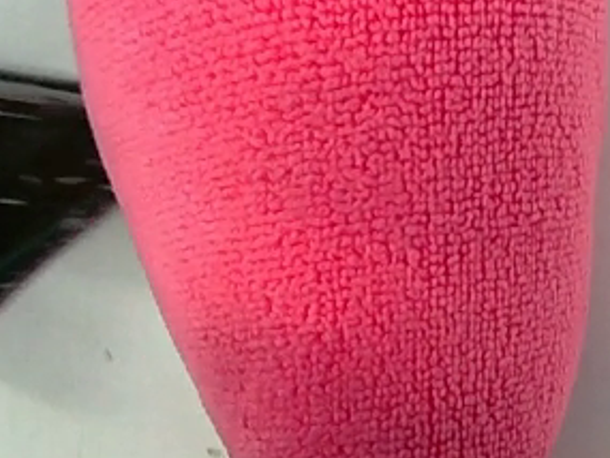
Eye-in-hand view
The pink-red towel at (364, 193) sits 8.8cm from the camera.
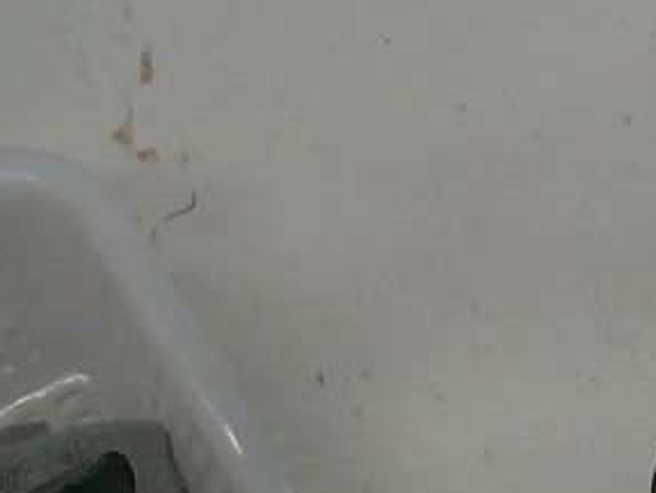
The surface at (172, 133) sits 38.6cm from the camera.
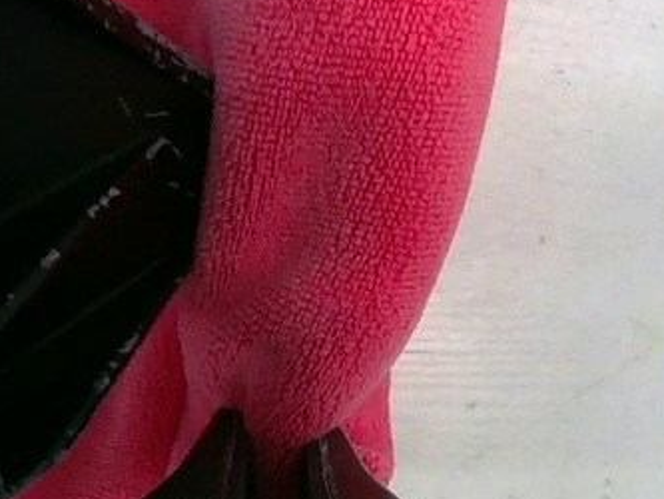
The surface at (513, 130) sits 17.8cm from the camera.
